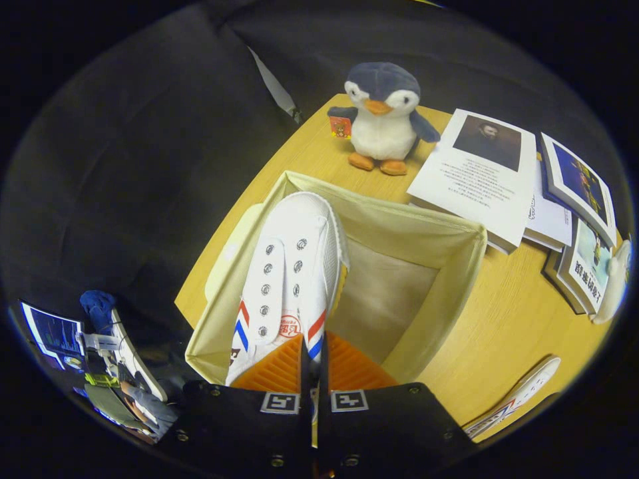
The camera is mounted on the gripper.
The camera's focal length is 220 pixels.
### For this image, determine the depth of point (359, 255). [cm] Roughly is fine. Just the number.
33

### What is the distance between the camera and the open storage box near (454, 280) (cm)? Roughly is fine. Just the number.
16

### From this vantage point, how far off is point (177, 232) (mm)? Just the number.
694

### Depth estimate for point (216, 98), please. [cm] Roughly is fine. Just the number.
50

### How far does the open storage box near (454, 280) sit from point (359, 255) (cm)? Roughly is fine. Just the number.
17

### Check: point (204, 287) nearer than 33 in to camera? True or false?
True

